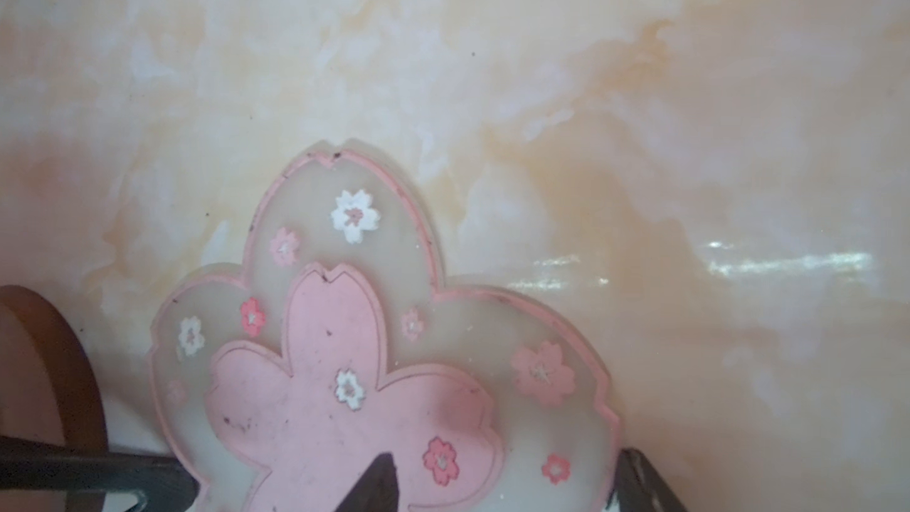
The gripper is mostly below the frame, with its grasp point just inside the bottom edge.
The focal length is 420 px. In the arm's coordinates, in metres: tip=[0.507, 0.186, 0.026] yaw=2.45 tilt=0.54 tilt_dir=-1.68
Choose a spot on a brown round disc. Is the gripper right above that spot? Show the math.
Brown round disc: pixel (4, 376)
Going straight down, the gripper lands at: (516, 460)
Error right in the picture ~ -0.176 m
Error up in the picture ~ 0.007 m
Picture right, in the arm's axes = (cos(yaw), sin(yaw)) = (cos(2.45), sin(2.45)) = (-0.770, 0.638)
Picture up, in the arm's axes = (-sin(yaw), cos(yaw)) = (-0.638, -0.770)
Move = error right * picture right + error up * picture up = -0.176 * (-0.770, 0.638) + 0.007 * (-0.638, -0.770) = (0.131, -0.118) m
Target = tip + move = (0.507, 0.186) + (0.131, -0.118) = (0.638, 0.068) m
Distance to move = sqrt(0.131**2 + (-0.118)**2) = 0.176 m
Lined up (within 0.02 m)? 0.176 >= 0.02, so no
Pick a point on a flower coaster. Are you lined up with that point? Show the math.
Flower coaster: pixel (322, 360)
Going straight down, the gripper lands at: (516, 460)
Error right in the picture ~ -0.058 m
Error up in the picture ~ 0.018 m
Picture right, in the arm's axes = (cos(yaw), sin(yaw)) = (cos(2.45), sin(2.45)) = (-0.770, 0.638)
Picture up, in the arm's axes = (-sin(yaw), cos(yaw)) = (-0.638, -0.770)
Move = error right * picture right + error up * picture up = -0.058 * (-0.770, 0.638) + 0.018 * (-0.638, -0.770) = (0.033, -0.051) m
Target = tip + move = (0.507, 0.186) + (0.033, -0.051) = (0.540, 0.135) m
Distance to move = sqrt(0.033**2 + (-0.051)**2) = 0.061 m
Lined up (within 0.02 m)? 0.061 >= 0.02, so no
